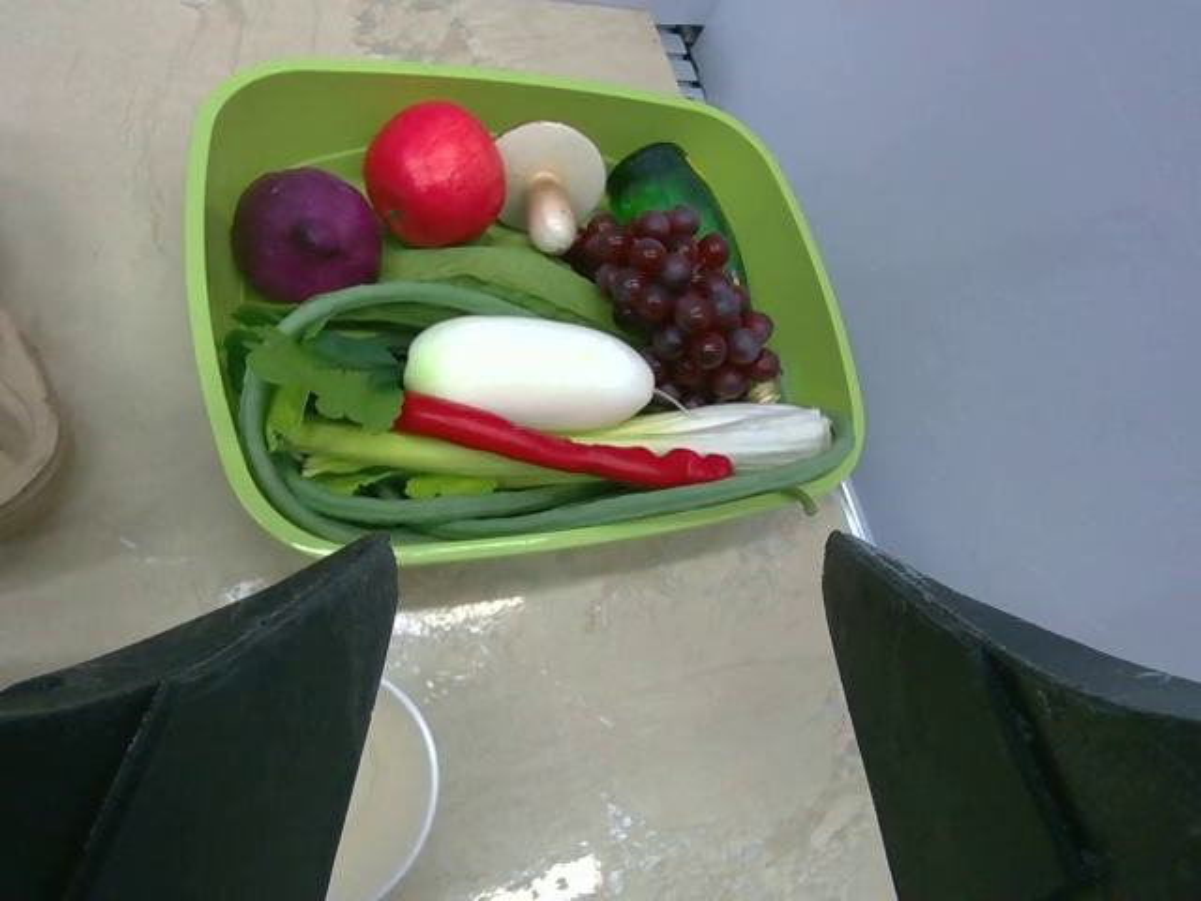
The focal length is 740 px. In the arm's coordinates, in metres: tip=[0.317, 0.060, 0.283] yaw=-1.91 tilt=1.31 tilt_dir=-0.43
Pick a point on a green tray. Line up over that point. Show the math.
Green tray: pixel (282, 113)
Where the gripper would land: (438, 697)
Gap right in the image: about -0.121 m
Gap up in the image: about 0.287 m
Image right, in the arm's axes = (cos(yaw), sin(yaw)) = (cos(-1.91), sin(-1.91)) = (-0.333, -0.943)
Image up, in the arm's axes = (-sin(yaw), cos(yaw)) = (0.943, -0.333)
Move = gap right * image right + gap up * image up = -0.121 * (-0.333, -0.943) + 0.287 * (0.943, -0.333) = (0.311, 0.019) m
New position = tip + move = (0.317, 0.060) + (0.311, 0.019) = (0.628, 0.079) m
Length of the move = sqrt(0.311^2 + 0.019^2) = 0.312 m
Lined up before the move (within 0.02 m)? 0.312 >= 0.02, so no
